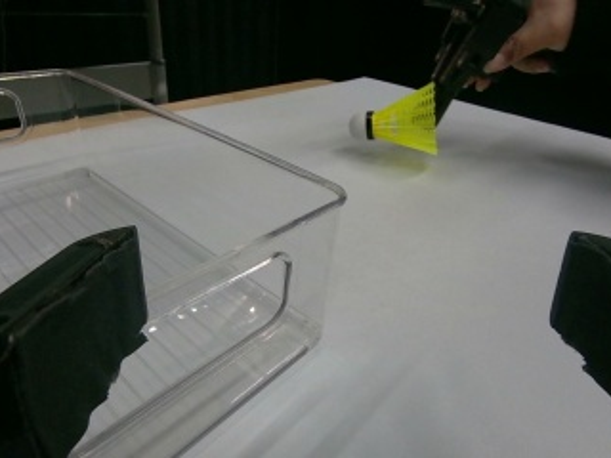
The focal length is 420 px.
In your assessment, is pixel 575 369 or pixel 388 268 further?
pixel 388 268

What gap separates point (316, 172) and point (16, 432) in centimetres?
33.0

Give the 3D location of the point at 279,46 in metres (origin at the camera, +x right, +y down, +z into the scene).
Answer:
(-0.123, -0.884, 2.008)

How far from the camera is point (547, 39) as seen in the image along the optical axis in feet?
1.238

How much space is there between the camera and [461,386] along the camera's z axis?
18.7 centimetres

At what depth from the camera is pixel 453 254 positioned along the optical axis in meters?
0.277

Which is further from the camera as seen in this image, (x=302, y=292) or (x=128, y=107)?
(x=128, y=107)

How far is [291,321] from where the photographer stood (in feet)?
0.589

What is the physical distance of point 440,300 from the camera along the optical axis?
0.777 feet

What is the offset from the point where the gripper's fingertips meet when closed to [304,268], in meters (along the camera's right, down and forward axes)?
(-0.011, 0.007, 0.046)

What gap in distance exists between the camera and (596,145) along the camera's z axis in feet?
1.687

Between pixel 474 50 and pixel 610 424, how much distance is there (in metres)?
0.288

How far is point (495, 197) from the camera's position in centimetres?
36.0

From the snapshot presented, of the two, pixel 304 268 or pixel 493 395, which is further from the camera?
pixel 493 395

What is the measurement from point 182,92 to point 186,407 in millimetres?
2050

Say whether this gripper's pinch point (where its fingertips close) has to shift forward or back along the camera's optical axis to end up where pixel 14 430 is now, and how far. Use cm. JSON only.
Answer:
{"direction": "back", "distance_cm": 5.8}

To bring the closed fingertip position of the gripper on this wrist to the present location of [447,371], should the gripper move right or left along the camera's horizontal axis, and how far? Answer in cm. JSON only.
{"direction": "right", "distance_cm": 5.7}

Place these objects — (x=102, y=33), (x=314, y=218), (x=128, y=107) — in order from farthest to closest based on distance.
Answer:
(x=102, y=33) > (x=128, y=107) > (x=314, y=218)

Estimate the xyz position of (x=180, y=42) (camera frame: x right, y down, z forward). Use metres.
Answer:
(-0.563, -0.841, 1.870)

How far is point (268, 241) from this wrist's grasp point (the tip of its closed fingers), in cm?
3.1

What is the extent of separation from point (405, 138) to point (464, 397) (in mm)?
259

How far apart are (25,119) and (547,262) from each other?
38.0cm

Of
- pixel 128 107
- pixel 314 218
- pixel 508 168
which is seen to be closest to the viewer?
pixel 314 218

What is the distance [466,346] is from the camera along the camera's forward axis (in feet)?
0.684

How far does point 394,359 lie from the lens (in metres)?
0.197

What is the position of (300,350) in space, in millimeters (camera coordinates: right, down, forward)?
(-2, 57, 194)

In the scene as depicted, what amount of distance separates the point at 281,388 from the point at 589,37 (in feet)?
1.375
